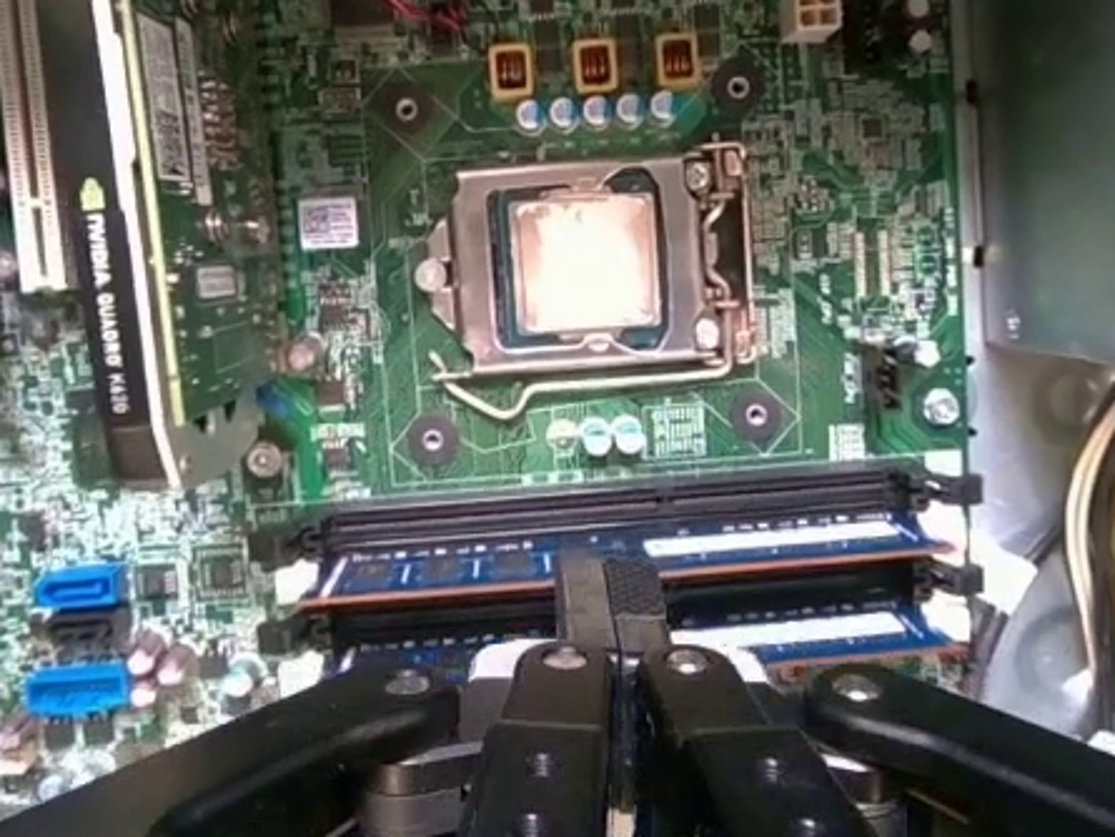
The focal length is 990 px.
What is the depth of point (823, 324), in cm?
22.9
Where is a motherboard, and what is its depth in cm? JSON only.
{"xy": [457, 129], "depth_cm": 22.3}
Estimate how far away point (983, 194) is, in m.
0.23
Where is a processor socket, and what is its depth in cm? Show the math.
Location: (572, 266)
Edge pixels: (416, 272), (746, 254)
Apparent size = √((746 − 416)² + (272 − 254)²) = 330 px
Physical size ≈ 7.5 cm
Distance = focal length × physical size ÷ apparent size = 990 × 7.5 ÷ 330 = 22.5 cm
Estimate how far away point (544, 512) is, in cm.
22.6
